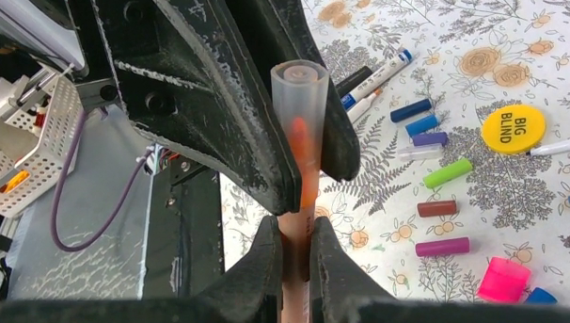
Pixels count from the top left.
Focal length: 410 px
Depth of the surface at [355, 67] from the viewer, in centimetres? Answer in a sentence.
It's 51.7cm away.
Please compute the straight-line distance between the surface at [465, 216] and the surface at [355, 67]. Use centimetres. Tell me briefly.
roughly 25.7cm
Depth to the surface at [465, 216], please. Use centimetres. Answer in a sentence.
It's 32.9cm away.
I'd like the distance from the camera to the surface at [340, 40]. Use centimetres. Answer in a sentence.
It's roughly 57.0cm from the lens.
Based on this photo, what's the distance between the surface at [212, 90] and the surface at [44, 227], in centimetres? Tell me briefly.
Around 77.4cm, point to point.
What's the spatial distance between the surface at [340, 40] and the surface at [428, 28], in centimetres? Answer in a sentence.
I'd say 12.8cm.
